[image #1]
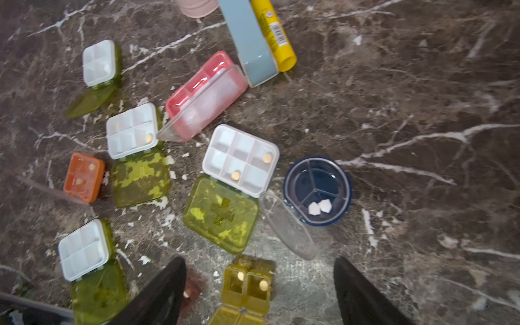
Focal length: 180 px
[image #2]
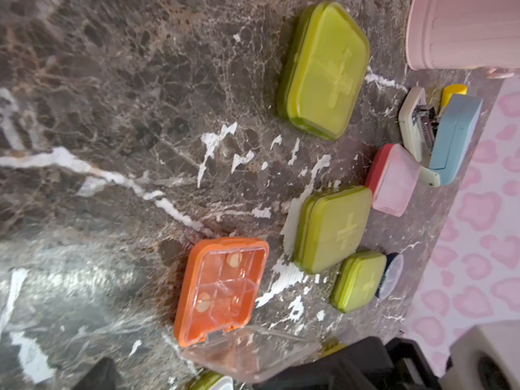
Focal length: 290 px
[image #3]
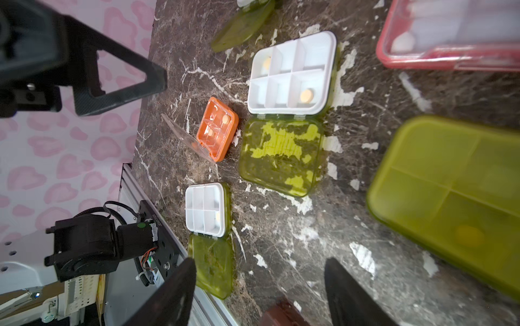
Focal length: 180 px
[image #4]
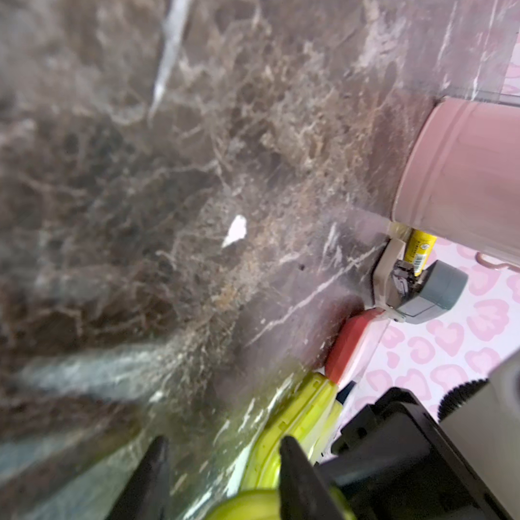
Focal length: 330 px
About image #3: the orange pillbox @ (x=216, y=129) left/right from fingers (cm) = left 6.1
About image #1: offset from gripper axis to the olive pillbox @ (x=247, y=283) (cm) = left 1.4; down 12.6
